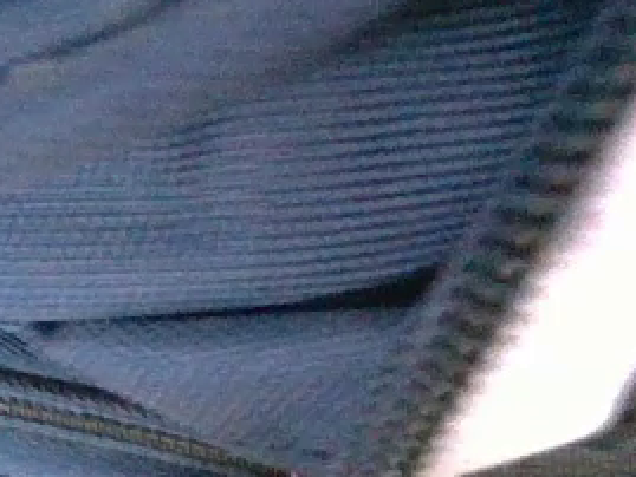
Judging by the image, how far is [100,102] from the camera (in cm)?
8.6

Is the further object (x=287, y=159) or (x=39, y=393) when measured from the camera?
(x=39, y=393)

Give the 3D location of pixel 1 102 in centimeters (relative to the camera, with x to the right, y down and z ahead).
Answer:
(-3.0, -1.3, 8.7)

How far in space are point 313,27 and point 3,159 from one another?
0.107 feet

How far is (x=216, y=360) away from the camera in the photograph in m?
0.10

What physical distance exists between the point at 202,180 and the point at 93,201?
0.01 metres

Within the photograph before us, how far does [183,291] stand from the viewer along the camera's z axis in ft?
0.31

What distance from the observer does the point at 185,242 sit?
0.300ft

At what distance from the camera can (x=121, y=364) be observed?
9.9 cm

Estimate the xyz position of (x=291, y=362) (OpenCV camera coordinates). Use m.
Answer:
(-0.003, 0.012, 0.093)

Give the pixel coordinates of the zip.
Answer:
[601,93]

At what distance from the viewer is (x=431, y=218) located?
0.09 metres

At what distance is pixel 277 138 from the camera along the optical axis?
87 millimetres

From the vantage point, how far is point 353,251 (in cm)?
8.9

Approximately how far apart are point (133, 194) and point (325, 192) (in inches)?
0.74

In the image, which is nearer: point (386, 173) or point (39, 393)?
point (386, 173)

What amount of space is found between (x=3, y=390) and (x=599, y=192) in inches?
2.77
